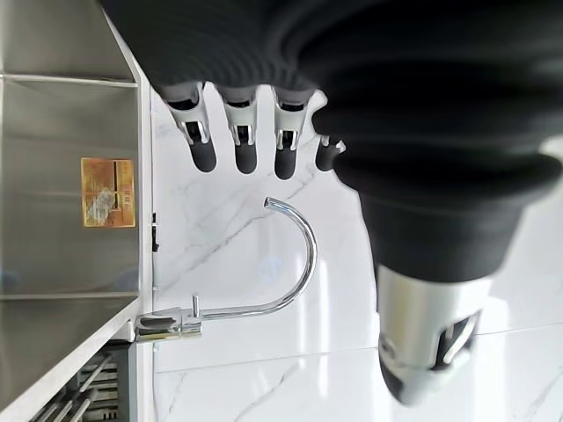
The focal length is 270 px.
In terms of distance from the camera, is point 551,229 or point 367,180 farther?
point 551,229

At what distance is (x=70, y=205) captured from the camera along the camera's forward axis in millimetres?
436

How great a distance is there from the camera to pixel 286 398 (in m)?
0.636

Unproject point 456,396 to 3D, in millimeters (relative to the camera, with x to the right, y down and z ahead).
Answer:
(431, 423, 695)

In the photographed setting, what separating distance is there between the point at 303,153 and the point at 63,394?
1.814 feet

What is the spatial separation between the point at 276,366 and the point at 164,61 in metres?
0.663

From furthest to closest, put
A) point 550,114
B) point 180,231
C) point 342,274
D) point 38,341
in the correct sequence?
point 342,274
point 180,231
point 38,341
point 550,114

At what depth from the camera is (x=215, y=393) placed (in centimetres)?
60.3

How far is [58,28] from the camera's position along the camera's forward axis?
376 mm

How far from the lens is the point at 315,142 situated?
0.631 metres

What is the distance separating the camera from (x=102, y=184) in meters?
0.447

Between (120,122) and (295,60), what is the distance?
1.637 ft

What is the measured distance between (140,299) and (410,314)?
47.6cm

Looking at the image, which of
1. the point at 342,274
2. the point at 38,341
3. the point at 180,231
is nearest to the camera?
the point at 38,341

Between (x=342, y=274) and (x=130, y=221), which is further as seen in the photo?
(x=342, y=274)

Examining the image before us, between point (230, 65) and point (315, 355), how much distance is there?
675 mm

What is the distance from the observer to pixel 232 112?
14.9cm

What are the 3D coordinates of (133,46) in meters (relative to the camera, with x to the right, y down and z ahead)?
(-0.037, -0.045, 0.068)

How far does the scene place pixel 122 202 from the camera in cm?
45.4

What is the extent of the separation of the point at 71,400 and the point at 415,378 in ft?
1.167

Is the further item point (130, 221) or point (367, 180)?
point (130, 221)

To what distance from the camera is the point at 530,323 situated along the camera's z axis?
71.2cm

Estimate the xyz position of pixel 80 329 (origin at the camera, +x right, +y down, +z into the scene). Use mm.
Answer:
(-215, 105, 290)
